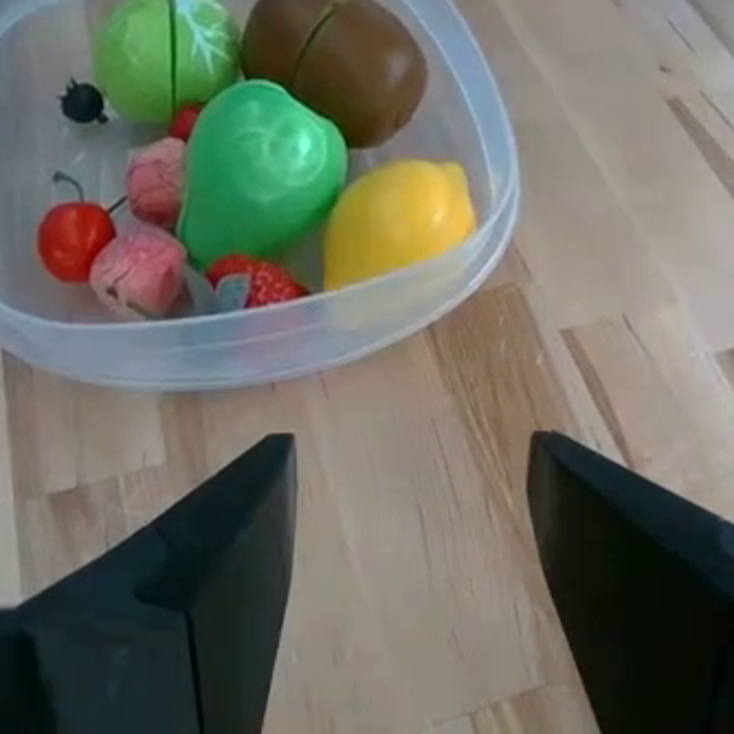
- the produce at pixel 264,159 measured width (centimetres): 4.5
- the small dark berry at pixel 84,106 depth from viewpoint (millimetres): 264
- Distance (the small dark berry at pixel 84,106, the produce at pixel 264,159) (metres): 0.097
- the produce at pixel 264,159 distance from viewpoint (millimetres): 211
